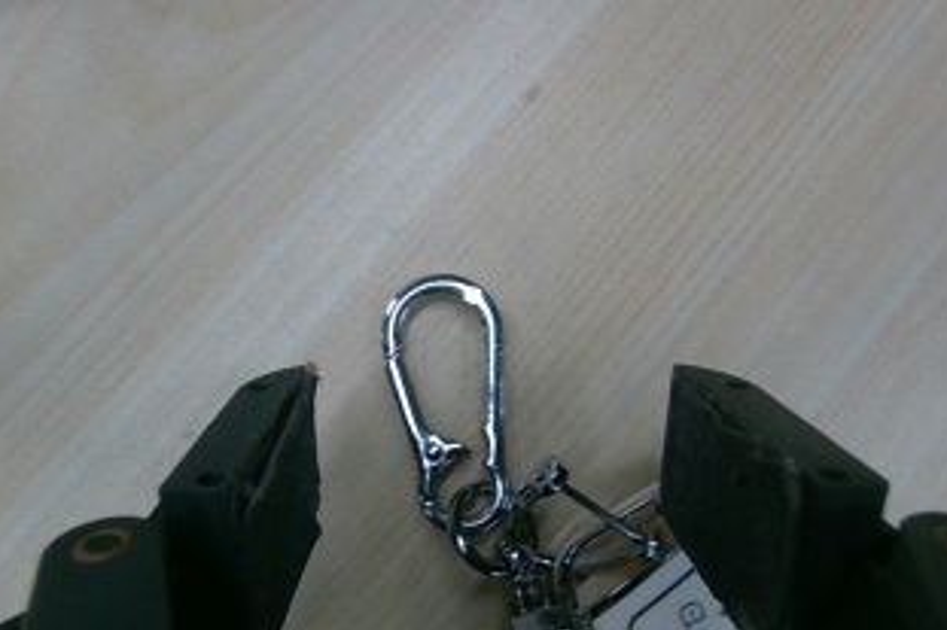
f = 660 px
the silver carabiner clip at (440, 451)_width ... 0.018 m.
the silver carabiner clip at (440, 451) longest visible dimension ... 0.046 m.
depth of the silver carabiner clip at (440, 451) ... 0.118 m.
